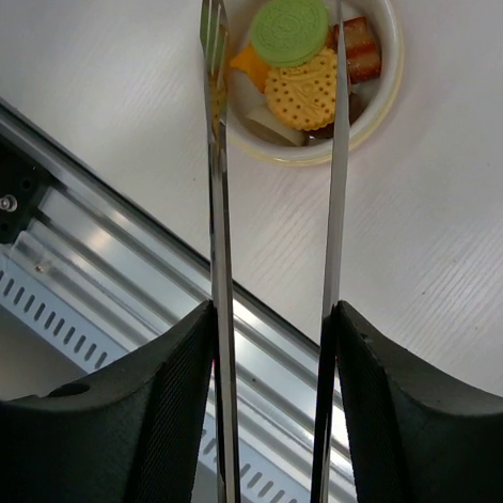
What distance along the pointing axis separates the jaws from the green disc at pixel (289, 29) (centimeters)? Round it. Roughly 16 centimeters.
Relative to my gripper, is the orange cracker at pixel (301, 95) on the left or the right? Should be right.
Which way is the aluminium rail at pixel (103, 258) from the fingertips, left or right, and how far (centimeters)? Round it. From here, 13 centimeters to the left.
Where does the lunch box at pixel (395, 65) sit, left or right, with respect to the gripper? The lunch box at pixel (395, 65)? right.
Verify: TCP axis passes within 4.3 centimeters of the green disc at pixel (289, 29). yes
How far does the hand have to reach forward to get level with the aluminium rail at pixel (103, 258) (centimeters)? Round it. 12 centimeters along the approach axis.
